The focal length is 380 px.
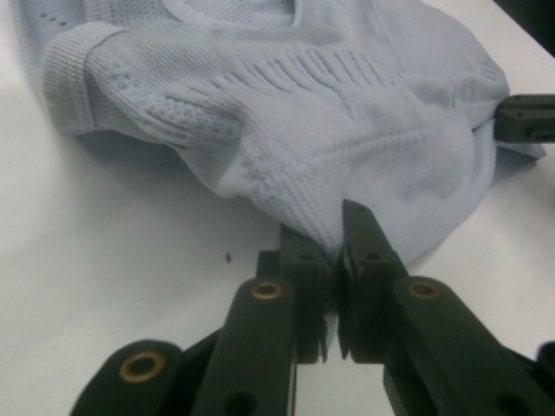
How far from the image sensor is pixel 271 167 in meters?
0.10

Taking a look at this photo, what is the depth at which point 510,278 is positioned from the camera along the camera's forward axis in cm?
23.6

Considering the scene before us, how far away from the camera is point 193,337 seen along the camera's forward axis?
15.9cm

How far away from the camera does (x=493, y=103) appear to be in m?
0.23

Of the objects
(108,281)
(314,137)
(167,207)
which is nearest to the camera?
(314,137)

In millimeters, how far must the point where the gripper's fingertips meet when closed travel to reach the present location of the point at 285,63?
62

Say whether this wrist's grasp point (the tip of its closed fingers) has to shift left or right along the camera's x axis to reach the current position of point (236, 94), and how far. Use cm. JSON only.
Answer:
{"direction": "left", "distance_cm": 2.4}

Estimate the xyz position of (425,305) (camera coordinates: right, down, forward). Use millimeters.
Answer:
(27, 18, 67)

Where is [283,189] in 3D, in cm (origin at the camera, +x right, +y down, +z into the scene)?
(0.2, -0.5, 9.5)

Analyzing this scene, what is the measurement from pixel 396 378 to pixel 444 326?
0.74 inches

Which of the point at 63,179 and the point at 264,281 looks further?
the point at 63,179

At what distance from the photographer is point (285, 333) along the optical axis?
62 mm

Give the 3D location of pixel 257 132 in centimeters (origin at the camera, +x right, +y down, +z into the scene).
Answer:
(-0.5, -2.1, 10.5)

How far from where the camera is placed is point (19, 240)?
15.2 cm

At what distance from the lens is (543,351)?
5.9cm

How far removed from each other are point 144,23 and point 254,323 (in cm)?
19.9

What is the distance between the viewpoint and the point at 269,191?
0.312 feet

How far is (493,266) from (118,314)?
0.22 m

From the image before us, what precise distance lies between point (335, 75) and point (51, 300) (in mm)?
141

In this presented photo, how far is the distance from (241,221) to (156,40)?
9.6 centimetres

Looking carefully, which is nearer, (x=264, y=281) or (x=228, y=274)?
(x=264, y=281)

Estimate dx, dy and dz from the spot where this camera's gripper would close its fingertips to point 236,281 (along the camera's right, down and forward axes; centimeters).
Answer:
(-3.1, 2.7, 6.2)

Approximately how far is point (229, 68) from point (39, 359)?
0.407 feet

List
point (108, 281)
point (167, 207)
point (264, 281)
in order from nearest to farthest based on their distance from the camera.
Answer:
point (264, 281) → point (108, 281) → point (167, 207)

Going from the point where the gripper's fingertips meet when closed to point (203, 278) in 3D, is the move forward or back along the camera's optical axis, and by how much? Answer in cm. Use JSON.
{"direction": "forward", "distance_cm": 5.7}

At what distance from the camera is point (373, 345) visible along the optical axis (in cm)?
8.1

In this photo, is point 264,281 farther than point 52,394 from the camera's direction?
No
